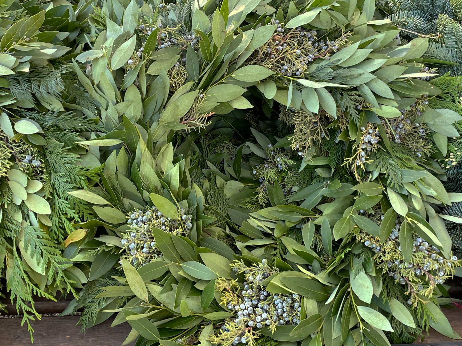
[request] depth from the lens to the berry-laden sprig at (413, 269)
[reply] 63.2 centimetres.
